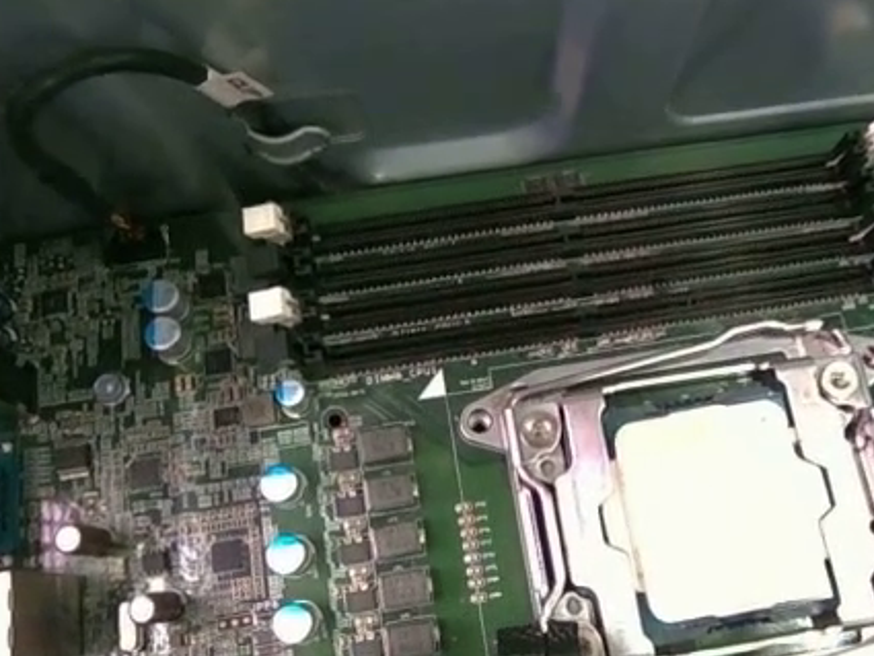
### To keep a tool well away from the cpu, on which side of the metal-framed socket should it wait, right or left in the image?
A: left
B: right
A

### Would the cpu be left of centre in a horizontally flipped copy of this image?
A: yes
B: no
A

